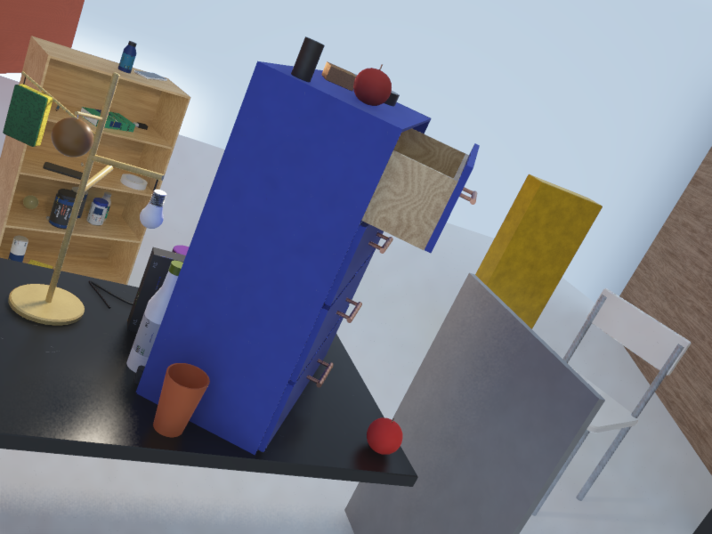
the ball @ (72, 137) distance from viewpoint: 110cm.
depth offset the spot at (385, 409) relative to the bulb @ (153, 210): 166cm.
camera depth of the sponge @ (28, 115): 120cm.
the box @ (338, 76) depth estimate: 122cm.
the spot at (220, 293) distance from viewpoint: 113cm.
